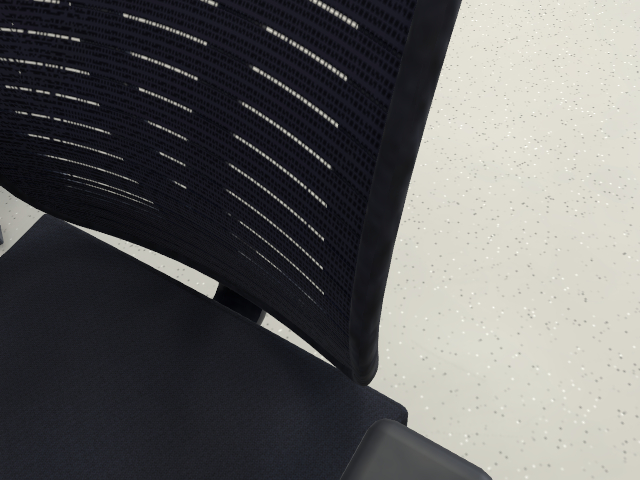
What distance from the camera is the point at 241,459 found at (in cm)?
44.4

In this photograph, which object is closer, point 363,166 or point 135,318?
point 363,166

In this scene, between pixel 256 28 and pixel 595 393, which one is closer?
pixel 256 28

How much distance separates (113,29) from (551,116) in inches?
48.04

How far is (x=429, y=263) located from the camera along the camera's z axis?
1117 mm

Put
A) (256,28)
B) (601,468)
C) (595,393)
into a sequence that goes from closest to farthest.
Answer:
1. (256,28)
2. (601,468)
3. (595,393)

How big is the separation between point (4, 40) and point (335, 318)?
13.30 inches

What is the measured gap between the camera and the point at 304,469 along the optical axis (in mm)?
434

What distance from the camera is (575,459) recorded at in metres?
0.86

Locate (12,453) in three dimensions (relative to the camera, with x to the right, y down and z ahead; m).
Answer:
(-0.265, 0.184, 0.464)

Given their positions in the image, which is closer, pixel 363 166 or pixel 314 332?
pixel 363 166

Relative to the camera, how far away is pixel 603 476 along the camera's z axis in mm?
847

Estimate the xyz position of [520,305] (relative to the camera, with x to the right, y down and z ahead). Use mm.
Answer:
(387, 127, 1040)

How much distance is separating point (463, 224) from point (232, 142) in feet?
2.94

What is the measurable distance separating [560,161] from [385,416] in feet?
3.29

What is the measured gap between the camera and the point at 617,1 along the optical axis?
162.2 centimetres

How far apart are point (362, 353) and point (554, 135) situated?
1.16m

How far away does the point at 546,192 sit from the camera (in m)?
1.20

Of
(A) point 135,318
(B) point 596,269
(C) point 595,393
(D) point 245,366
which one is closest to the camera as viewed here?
(D) point 245,366

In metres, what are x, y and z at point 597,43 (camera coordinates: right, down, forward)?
(0.777, -0.550, 1.508)

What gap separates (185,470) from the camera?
0.44 metres

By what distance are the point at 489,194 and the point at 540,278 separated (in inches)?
9.29

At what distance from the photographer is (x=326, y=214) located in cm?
30.8
